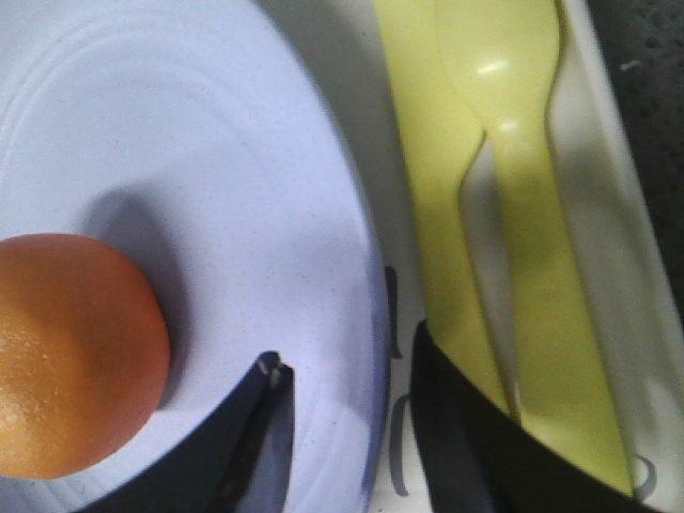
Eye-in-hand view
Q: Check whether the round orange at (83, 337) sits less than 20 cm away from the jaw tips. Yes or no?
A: Yes.
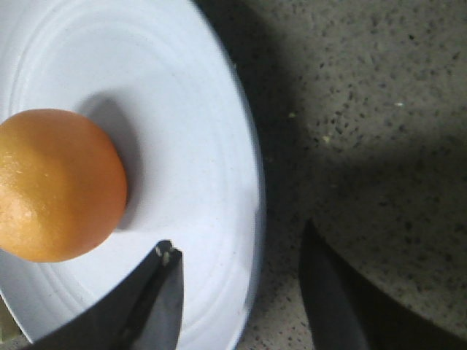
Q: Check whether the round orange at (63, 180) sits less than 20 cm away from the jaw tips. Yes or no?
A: Yes.
